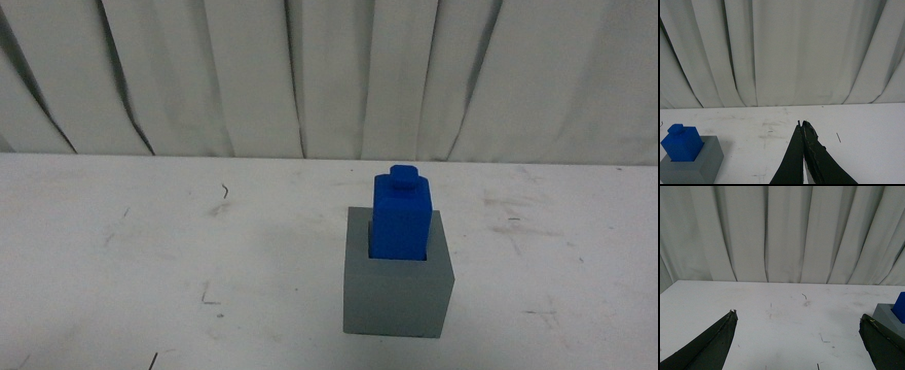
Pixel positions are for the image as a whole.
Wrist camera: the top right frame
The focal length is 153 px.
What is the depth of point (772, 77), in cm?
49.9
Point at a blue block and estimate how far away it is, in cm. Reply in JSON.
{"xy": [681, 143], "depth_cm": 27.7}
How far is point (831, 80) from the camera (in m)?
0.517
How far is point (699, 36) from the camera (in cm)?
41.3
